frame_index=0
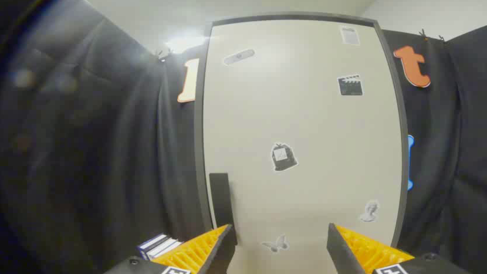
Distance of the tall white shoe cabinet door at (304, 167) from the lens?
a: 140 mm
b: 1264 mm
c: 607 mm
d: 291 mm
d
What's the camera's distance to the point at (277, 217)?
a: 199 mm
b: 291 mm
b
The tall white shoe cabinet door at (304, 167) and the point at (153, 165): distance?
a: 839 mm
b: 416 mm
a
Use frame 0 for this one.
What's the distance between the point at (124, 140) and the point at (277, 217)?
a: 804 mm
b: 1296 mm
a
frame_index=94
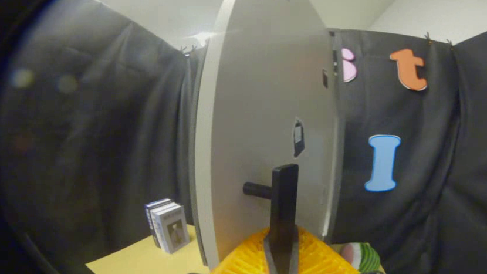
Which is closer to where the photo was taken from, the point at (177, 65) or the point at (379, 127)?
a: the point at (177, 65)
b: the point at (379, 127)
b
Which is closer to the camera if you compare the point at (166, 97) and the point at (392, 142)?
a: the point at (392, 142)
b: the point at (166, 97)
a
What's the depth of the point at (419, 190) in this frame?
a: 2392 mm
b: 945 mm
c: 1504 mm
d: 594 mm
d
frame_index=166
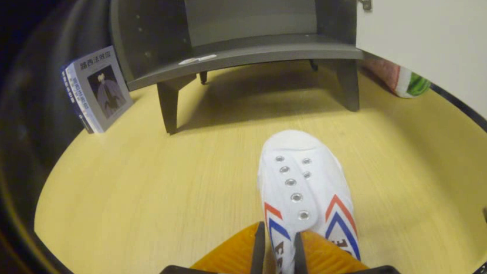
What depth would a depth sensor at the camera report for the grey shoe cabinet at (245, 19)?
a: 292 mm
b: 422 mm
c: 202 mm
b
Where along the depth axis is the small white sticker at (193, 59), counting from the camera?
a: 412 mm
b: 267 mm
b
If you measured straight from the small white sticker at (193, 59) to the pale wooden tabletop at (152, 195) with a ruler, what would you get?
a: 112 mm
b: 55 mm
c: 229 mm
c
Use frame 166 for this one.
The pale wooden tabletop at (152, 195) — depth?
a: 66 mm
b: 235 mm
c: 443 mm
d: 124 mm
b
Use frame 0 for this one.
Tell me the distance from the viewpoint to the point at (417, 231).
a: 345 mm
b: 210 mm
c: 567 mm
c
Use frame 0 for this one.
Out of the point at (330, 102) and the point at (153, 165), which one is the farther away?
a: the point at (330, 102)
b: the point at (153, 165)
b
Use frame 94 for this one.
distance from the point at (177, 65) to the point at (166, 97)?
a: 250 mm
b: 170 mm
a
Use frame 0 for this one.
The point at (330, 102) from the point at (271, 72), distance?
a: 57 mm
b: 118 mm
b
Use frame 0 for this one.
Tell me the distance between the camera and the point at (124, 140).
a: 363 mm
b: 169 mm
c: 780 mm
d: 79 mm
c
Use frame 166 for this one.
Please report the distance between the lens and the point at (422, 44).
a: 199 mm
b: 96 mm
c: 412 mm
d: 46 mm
b
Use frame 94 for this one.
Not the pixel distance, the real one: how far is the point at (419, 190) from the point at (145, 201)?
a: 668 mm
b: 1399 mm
b
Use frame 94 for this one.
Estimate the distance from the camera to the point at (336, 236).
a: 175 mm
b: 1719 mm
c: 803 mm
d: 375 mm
c
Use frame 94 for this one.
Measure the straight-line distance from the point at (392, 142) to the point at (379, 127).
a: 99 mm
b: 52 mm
a
